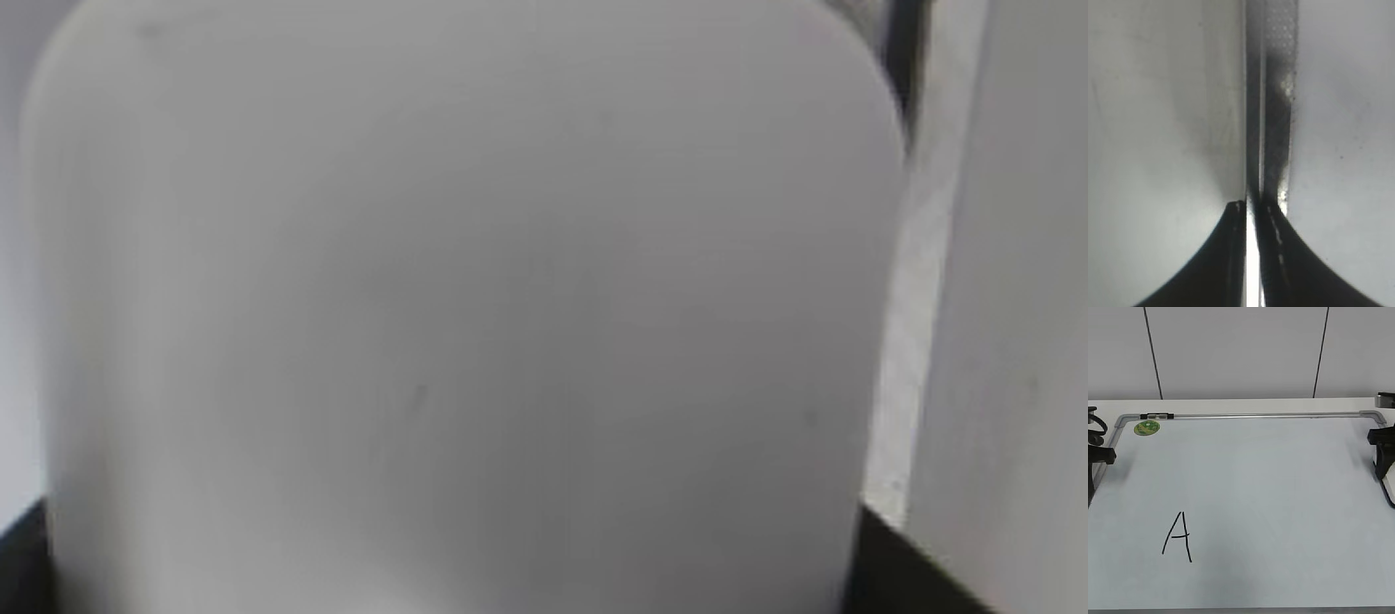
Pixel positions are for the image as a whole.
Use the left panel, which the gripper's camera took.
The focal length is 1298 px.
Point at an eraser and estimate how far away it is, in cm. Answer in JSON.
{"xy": [470, 373], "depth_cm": 9.2}
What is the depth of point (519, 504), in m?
0.095
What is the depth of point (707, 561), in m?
0.097
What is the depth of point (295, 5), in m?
0.085
